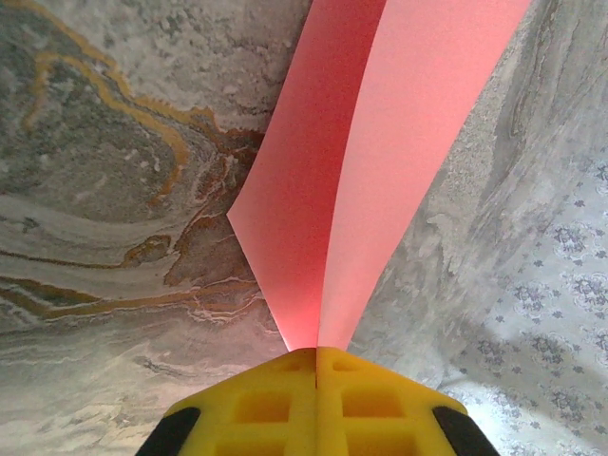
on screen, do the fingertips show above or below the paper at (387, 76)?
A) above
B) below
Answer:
B
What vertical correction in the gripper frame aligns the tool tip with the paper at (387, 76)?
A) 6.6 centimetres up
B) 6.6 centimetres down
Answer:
A
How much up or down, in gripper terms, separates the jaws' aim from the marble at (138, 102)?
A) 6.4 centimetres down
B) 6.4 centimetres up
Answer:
B
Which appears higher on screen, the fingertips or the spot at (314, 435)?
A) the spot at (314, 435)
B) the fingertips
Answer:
B
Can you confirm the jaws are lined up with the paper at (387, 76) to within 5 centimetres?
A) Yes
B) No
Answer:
B
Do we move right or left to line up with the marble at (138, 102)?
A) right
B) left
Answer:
B
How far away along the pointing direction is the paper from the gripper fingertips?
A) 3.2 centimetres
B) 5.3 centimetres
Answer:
A
